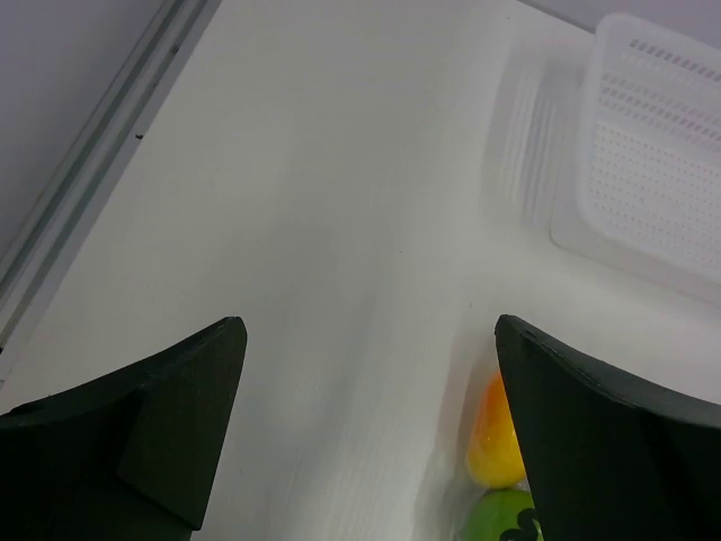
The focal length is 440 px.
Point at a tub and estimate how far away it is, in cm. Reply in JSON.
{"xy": [665, 147], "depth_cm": 54.0}
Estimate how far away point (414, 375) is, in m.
0.40
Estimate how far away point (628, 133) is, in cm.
53.5
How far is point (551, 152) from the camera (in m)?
0.51
